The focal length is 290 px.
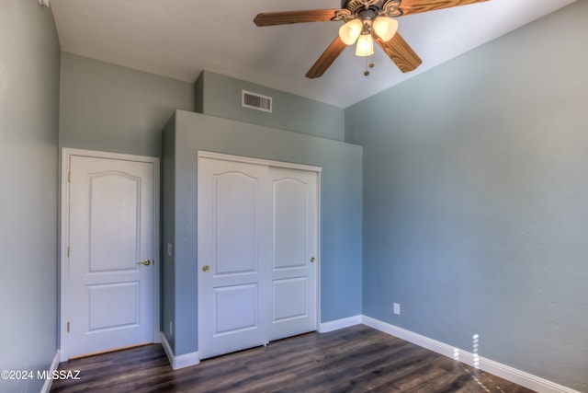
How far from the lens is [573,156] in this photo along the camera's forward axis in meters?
2.35

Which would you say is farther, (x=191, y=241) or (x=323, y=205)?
(x=323, y=205)

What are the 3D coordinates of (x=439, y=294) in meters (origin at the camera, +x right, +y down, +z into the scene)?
(1.59, 1.07, 3.21)

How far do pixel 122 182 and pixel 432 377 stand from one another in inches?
147

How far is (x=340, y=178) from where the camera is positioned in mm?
4027

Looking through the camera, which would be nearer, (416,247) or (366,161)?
(416,247)

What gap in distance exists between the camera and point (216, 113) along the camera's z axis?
3.52 metres

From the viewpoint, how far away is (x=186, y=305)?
2.90m

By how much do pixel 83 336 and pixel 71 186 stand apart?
1.56 meters

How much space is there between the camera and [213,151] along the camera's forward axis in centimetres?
309

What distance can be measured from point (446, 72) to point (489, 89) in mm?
545

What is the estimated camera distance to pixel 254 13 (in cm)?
252

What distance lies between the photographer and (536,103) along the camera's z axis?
256 centimetres

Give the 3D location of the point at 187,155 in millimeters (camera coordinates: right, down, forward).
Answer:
(-1062, -414, 2951)

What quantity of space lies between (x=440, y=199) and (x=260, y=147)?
209 centimetres

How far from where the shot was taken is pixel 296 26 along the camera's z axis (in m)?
2.64

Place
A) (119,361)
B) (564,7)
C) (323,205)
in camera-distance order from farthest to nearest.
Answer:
1. (323,205)
2. (119,361)
3. (564,7)

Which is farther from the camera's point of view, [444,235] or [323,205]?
[323,205]

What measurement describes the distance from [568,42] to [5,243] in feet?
13.2

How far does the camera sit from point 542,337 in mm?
2475

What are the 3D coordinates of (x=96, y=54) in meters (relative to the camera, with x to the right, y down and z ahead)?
(-2.10, -1.51, 3.15)

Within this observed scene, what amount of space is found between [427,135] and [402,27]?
1.24 metres

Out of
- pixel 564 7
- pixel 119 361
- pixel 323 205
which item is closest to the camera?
pixel 564 7
